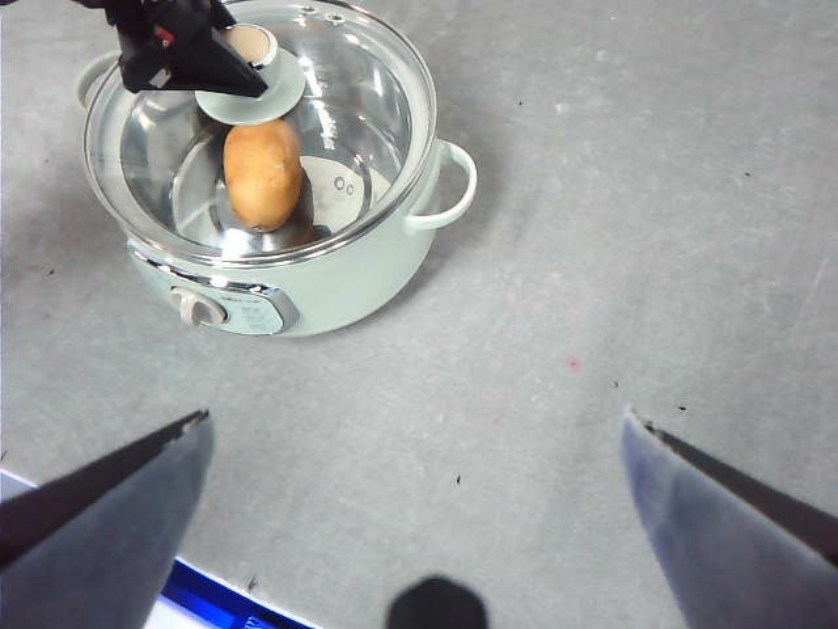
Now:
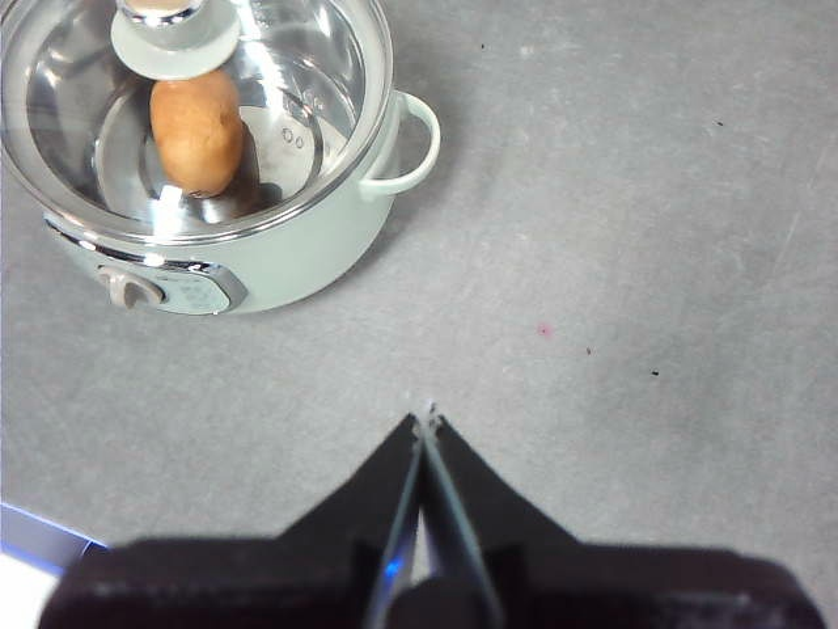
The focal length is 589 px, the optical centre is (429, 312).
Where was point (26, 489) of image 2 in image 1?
hidden
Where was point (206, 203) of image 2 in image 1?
[265, 238]
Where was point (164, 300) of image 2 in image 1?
[226, 320]
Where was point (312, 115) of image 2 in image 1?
[363, 164]
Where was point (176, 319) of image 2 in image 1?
[232, 340]
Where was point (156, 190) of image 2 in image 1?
[222, 225]
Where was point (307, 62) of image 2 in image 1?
[360, 116]
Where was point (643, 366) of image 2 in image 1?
[671, 400]
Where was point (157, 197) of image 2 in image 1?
[223, 231]
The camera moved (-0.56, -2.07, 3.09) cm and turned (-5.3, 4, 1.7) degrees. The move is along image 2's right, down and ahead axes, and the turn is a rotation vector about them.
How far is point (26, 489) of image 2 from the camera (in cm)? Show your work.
Same point in image 1: hidden, so can't triangulate
Estimated depth ≈ 40.7 cm
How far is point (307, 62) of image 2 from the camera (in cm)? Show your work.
Same point in image 1: (360, 116)
Lens distortion: small
Corrected for the turn = (360, 116) rotated by (5.3, -4, -1.7) degrees = (308, 54)
Disparity in y = 54 − 62 = -8 px, too small to triangulate
Estimated depth ≈ 44.6 cm
